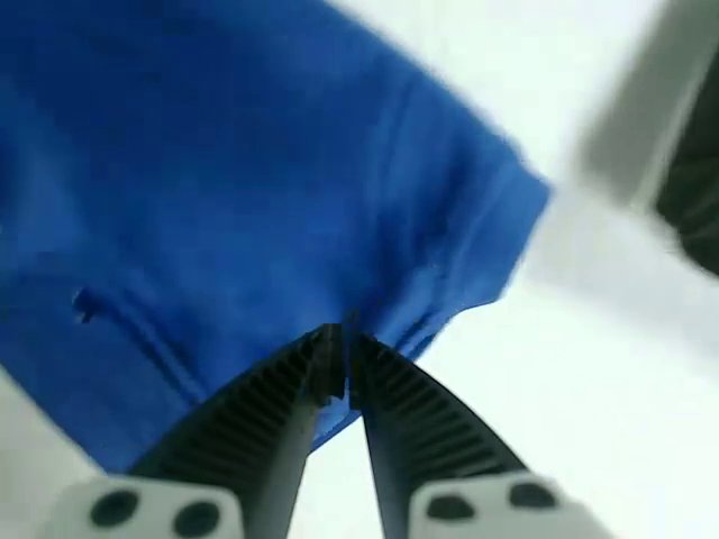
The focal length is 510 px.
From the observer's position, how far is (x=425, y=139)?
0.594 ft

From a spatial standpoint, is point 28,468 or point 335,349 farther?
point 28,468

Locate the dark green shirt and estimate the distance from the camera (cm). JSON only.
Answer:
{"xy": [697, 202], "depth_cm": 15.3}

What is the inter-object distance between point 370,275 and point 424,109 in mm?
62

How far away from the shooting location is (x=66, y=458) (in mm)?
190

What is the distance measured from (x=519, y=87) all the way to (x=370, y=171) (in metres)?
0.06

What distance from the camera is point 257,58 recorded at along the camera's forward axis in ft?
0.57

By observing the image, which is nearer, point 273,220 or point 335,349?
point 335,349

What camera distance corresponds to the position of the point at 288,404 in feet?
0.34

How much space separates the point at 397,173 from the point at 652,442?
0.516 feet

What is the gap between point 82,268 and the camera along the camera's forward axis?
0.584 feet

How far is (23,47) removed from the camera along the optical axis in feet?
0.54

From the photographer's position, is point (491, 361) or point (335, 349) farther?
point (491, 361)

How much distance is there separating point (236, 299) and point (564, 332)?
0.13 m

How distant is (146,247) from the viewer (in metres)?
0.18

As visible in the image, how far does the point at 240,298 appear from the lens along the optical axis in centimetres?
18.7

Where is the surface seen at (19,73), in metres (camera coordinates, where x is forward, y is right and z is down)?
(0.166, -0.115, -0.065)

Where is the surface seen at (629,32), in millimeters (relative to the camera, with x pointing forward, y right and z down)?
(190, 97, -89)
